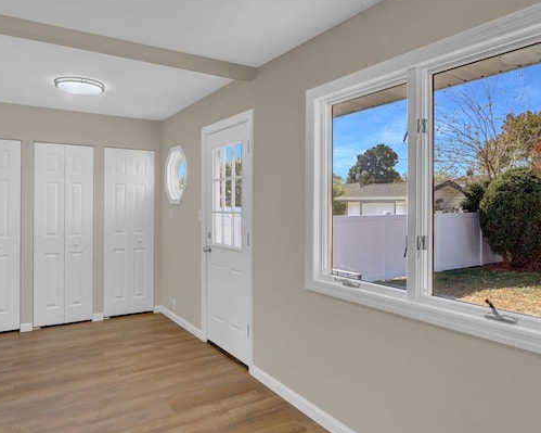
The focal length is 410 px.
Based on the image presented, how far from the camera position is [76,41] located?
8.08 feet

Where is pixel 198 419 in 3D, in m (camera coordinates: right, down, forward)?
(-0.47, 1.31, 2.70)

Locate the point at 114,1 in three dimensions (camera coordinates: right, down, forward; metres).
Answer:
(-0.84, -1.15, 2.10)

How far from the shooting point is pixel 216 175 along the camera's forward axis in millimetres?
3960

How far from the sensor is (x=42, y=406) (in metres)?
2.85

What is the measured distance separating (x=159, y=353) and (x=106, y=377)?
23.4 inches

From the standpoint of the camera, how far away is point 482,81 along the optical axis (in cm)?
184

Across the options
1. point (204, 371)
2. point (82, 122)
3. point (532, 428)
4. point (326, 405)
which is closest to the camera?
point (532, 428)

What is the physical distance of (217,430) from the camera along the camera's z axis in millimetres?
2586

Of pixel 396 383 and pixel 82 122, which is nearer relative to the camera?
pixel 396 383

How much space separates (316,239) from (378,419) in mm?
1076

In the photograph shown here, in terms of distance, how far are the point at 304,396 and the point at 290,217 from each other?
3.96 ft

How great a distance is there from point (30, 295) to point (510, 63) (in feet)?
15.9

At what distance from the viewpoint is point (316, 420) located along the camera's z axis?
2673 mm

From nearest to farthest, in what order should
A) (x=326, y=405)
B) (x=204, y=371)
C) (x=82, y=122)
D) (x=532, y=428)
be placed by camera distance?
(x=532, y=428), (x=326, y=405), (x=204, y=371), (x=82, y=122)

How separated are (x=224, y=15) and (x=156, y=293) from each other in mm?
3881

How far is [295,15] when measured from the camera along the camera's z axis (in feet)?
7.54

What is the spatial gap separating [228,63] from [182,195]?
1928 millimetres

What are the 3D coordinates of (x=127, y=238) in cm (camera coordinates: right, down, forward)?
(-179, 27, 507)

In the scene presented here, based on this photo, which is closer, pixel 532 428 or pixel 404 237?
pixel 532 428

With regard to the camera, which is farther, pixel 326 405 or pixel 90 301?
pixel 90 301

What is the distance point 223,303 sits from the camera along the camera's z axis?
384cm

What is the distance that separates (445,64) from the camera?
6.38ft
